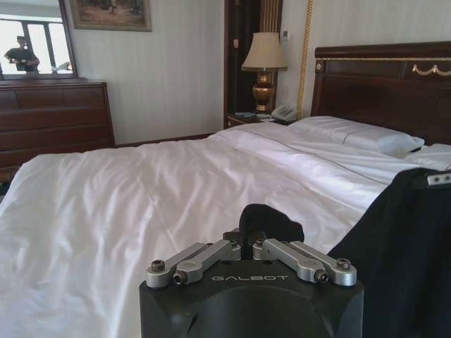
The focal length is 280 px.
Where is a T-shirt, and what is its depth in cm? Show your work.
Pixel: (19, 54)
Endpoints: (21, 48), (21, 70)
Size in pixels = 70 - 48 = 22 px
Actual size ≈ 20.3 cm
Depth = focal length * actual size / size in pixels = 280 * 20.3 / 22 = 258.4 cm
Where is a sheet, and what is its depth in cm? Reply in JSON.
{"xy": [88, 217], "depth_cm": 88.5}
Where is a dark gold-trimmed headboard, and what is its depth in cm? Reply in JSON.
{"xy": [389, 86], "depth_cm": 178.7}
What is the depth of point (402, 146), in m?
1.605
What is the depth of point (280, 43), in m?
2.673
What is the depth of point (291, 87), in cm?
263.4
